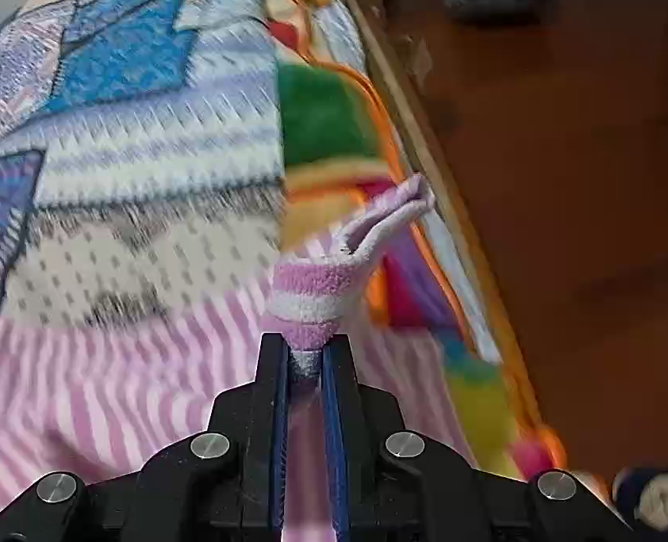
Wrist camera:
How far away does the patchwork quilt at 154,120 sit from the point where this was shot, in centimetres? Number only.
41.1
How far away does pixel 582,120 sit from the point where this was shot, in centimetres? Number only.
104.4
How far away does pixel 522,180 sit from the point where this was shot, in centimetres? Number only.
98.5
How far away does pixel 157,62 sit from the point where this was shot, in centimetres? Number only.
43.7
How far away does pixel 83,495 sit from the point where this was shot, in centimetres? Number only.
6.5
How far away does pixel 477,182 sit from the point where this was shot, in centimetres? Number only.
101.0
